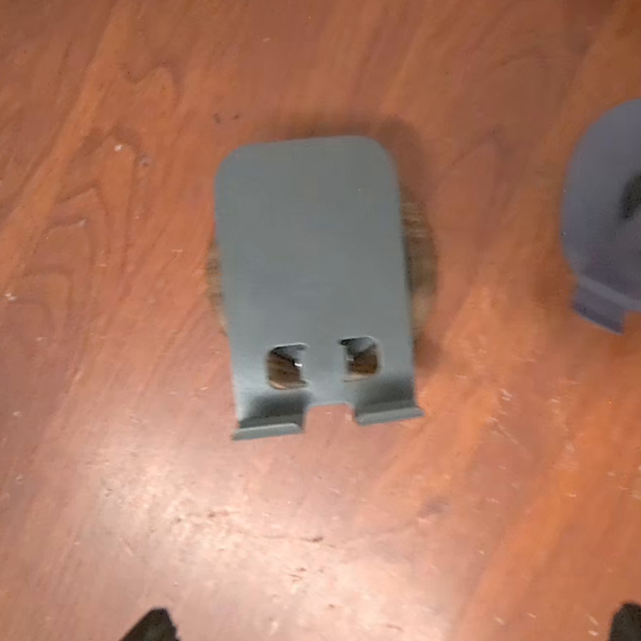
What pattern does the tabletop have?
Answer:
It has a wavy wood-grain pattern.
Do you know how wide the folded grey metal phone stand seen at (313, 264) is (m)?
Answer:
0.071 m.
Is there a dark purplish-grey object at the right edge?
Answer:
Yes, a dark purplish-grey object is partly visible at the right edge.
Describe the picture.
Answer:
A grey stand with two cutouts and two small lips rests on a round brown object on a reddish-brown wooden surface, with a dark rounded object partly in view at the right.
